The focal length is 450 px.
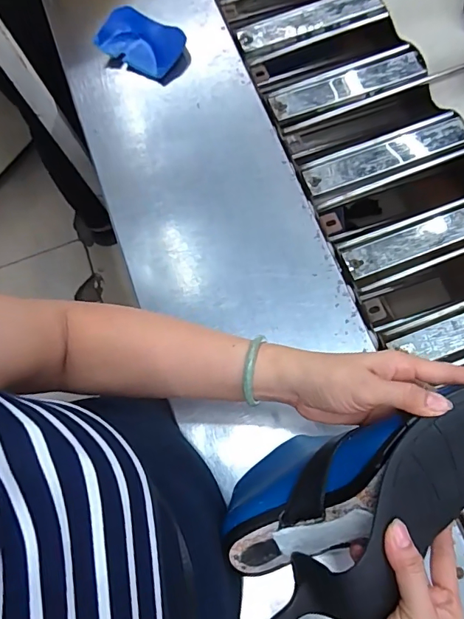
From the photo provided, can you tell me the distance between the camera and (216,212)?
582 millimetres

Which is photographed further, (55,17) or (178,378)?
(55,17)

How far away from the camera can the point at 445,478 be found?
30.9cm

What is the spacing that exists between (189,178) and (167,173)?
32 mm

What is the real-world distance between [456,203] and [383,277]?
0.149 metres

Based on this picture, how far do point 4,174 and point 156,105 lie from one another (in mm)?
979

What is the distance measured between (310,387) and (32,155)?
53.16 inches

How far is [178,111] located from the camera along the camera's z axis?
639mm

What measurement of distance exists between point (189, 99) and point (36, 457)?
55.5cm

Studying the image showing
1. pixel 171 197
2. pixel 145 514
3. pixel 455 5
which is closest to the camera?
pixel 145 514

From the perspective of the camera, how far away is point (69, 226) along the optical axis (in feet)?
4.863

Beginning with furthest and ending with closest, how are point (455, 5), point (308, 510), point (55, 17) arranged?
1. point (55, 17)
2. point (455, 5)
3. point (308, 510)

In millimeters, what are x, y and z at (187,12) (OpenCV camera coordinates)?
(-62, -440, 703)

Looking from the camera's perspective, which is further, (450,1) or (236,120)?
(450,1)

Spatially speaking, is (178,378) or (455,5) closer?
(178,378)

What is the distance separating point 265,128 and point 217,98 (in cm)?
8.5

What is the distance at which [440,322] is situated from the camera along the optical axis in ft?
1.727

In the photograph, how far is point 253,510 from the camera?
14.79 inches

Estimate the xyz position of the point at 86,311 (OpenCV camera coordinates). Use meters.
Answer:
(-0.116, 0.003, 0.378)

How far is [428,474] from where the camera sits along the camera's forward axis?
304 millimetres

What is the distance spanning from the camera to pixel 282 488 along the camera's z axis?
1.226ft

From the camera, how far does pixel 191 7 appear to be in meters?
0.706

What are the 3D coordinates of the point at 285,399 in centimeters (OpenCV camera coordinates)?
(4.4, 7.3, 35.5)
